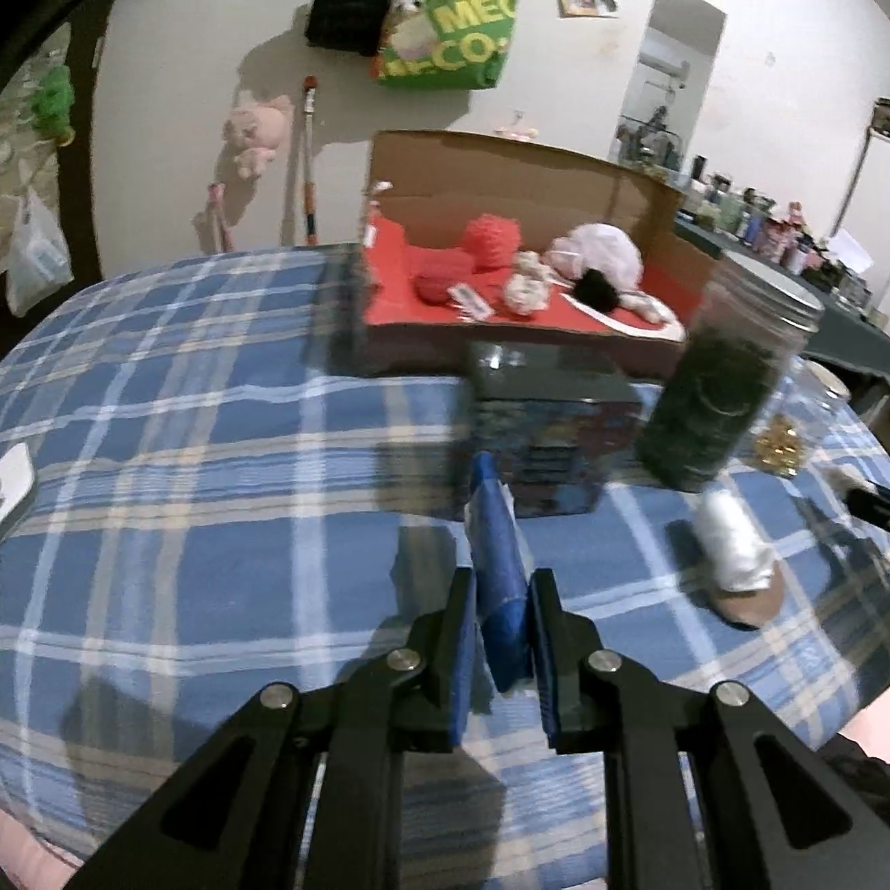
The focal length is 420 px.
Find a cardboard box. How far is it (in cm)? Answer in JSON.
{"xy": [446, 177], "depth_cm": 36.1}
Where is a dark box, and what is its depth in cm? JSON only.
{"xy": [556, 415], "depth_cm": 15.0}
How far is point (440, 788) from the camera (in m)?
0.106
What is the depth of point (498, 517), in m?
0.125
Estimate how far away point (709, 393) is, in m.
0.186
